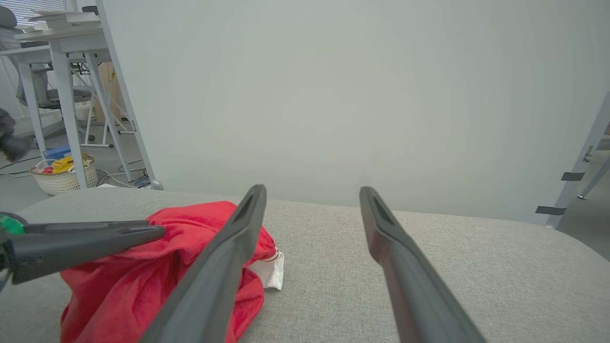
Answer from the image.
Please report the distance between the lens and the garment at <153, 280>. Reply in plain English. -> The garment at <153, 280> appears at a camera distance of 185 millimetres.
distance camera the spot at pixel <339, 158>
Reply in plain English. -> Seen from the camera, the spot at pixel <339, 158> lies at a depth of 606 millimetres.
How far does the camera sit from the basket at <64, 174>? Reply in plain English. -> From the lens, the basket at <64, 174> is about 1165 millimetres away.
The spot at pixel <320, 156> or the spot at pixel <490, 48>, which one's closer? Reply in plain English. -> Out of the spot at pixel <490, 48> and the spot at pixel <320, 156>, closest to the camera is the spot at pixel <490, 48>.
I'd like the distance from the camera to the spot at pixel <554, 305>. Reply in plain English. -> The camera depth at the spot at pixel <554, 305> is 237 millimetres.
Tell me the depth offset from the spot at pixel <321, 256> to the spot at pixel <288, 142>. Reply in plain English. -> The camera's distance to the spot at pixel <288, 142> is greater than its distance to the spot at pixel <321, 256> by 317 millimetres.
